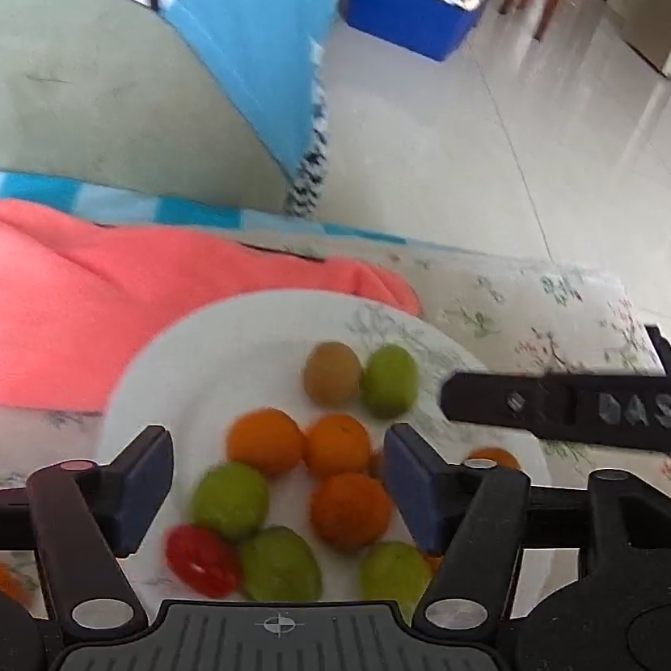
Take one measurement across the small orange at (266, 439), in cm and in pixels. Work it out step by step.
Real span ≈ 3.1 cm
Endpoints: (232, 425), (303, 455)
Span in pixels = √((303 − 232)² + (455 − 425)²) = 77 px
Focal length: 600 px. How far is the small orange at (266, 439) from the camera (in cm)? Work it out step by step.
Depth = focal length × real span / span in pixels = 600 × 3.1 / 77 = 24.2 cm
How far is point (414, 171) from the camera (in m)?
1.15
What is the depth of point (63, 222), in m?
0.33
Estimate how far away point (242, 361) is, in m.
0.29
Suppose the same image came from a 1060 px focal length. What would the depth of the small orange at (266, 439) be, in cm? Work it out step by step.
Depth = focal length × real span / span in pixels = 1060 × 3.1 / 77 = 42.7 cm
